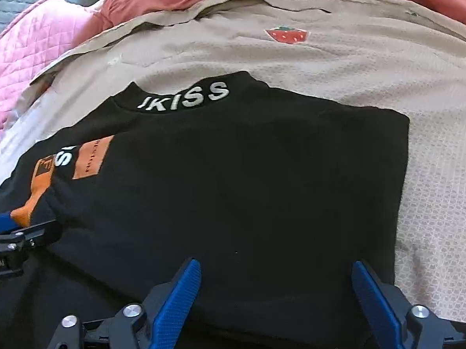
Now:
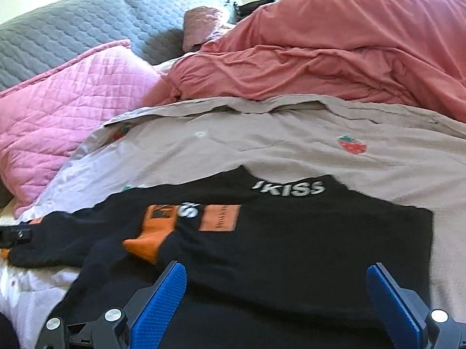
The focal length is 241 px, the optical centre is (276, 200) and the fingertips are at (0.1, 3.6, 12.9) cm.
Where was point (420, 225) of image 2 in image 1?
[387, 140]
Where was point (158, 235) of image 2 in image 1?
[36, 197]
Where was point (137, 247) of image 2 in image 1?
[19, 218]
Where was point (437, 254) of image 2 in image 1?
[415, 191]
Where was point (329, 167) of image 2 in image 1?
[249, 64]
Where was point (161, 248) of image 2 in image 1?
[33, 214]
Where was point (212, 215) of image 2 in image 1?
[84, 156]
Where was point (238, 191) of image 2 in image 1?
[123, 116]
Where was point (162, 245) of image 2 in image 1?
[35, 210]
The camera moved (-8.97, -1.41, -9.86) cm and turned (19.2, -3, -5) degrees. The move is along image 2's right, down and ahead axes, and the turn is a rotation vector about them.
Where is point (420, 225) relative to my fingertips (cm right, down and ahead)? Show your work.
Same point in image 1: (387, 140)
Lens distortion: too large to triangulate
Estimated depth ≈ 24.7 cm
Right of the camera ≈ 17.1 cm
Down from the camera ≈ 3.0 cm
From the fingertips = (right, down, depth) - fingertips = (17.1, 3.0, 24.7) - (0.1, 3.6, 12.9) = (17.0, -0.6, 11.8) cm
If I closed now, would that point be between the fingertips? no
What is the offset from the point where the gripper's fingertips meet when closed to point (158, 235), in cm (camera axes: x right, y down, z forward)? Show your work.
Same point in image 1: (36, 197)
Lens distortion: too large to triangulate
Estimated depth ≈ 25.1 cm
Right of the camera ≈ -13.4 cm
Down from the camera ≈ 4.0 cm
From the fingertips = (right, down, depth) - fingertips = (-13.4, 4.0, 25.1) - (0.1, 3.6, 12.9) = (-13.5, 0.4, 12.2) cm
If I closed now, would that point be between the fingertips? no
